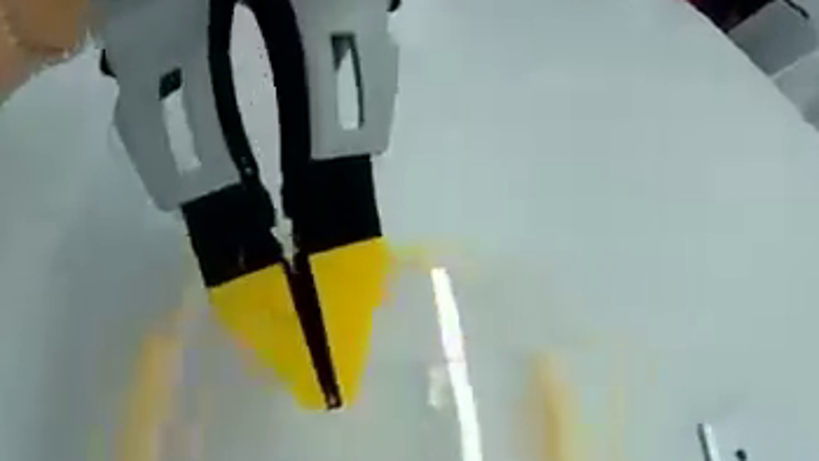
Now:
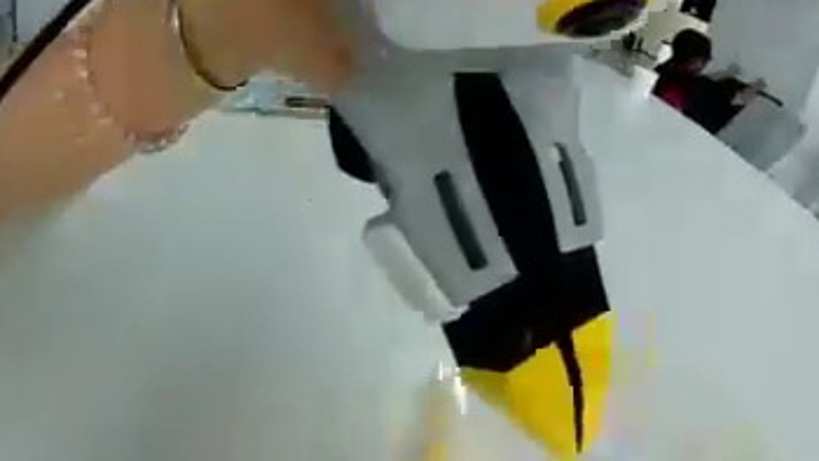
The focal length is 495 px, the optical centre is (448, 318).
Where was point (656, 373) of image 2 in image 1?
[542, 263]
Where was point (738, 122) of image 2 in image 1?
[753, 25]
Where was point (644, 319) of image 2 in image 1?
[549, 202]
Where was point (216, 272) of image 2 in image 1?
[106, 153]
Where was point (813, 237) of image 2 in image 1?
[804, 148]
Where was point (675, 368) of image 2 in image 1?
[569, 261]
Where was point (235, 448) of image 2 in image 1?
[81, 321]
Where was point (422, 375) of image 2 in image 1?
hidden
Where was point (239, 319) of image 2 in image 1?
[113, 197]
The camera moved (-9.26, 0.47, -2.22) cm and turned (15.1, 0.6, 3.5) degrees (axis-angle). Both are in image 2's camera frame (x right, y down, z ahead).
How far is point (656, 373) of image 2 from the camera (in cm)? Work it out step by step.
Same point in image 1: (542, 263)
Lens distortion: too large to triangulate
Estimated depth ~ 33.4 cm
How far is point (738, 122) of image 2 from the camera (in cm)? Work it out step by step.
Same point in image 1: (753, 25)
Lens distortion: too large to triangulate
Estimated depth ~ 143.0 cm
